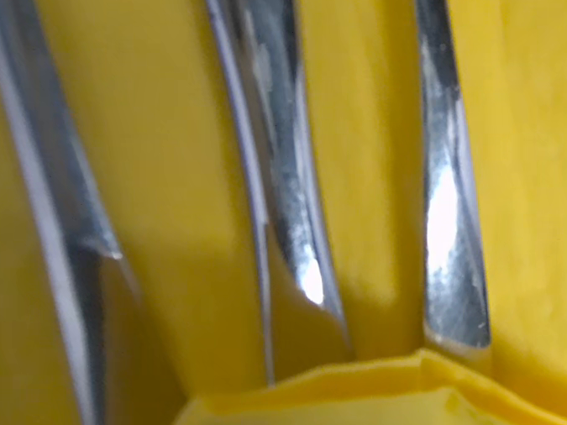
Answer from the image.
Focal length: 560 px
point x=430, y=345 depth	0.087 m
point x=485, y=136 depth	0.081 m
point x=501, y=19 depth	0.077 m
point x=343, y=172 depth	0.078 m
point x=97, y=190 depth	0.073 m
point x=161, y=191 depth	0.075 m
